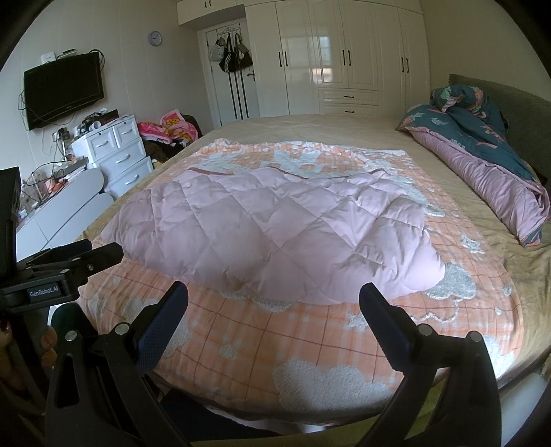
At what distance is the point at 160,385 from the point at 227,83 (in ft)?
12.06

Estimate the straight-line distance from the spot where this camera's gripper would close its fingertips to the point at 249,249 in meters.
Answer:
0.14

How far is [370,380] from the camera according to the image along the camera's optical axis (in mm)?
183

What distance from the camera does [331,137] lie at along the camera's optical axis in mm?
1000

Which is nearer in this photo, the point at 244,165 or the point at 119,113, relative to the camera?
the point at 244,165

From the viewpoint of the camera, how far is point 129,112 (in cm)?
154.0

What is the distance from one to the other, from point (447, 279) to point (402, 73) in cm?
290.9

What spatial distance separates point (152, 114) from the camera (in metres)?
1.89

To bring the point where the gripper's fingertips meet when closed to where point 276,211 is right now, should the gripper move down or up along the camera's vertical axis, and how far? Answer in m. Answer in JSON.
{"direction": "up", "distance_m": 0.058}

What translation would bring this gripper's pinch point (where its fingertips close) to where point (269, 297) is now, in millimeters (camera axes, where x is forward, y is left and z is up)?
(140, 7, -58)

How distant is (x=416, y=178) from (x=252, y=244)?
603 millimetres

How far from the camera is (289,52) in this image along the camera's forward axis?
197.3 centimetres

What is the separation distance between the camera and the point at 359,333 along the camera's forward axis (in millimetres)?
236

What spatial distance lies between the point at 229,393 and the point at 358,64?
9.887 ft

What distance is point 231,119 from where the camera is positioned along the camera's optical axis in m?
3.22

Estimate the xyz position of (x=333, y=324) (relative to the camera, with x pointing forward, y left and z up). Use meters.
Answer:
(0.254, -0.081, -0.133)

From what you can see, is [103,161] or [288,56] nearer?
[103,161]

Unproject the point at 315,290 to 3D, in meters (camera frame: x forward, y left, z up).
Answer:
(0.238, -0.049, -0.076)

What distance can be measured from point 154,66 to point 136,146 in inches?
50.89

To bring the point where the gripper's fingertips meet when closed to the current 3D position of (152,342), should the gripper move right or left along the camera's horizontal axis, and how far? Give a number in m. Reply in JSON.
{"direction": "left", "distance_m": 0.051}

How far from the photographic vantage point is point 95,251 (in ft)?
0.40

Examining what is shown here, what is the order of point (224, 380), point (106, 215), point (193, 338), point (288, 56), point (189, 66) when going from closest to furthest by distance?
1. point (224, 380)
2. point (193, 338)
3. point (106, 215)
4. point (288, 56)
5. point (189, 66)

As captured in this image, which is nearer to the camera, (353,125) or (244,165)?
(244,165)

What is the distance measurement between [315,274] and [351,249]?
0.06 meters

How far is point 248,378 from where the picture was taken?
0.21 meters

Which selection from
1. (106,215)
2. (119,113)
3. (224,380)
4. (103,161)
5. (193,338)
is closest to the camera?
(224,380)

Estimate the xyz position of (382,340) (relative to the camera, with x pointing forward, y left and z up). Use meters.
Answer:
(0.075, -0.049, -0.051)
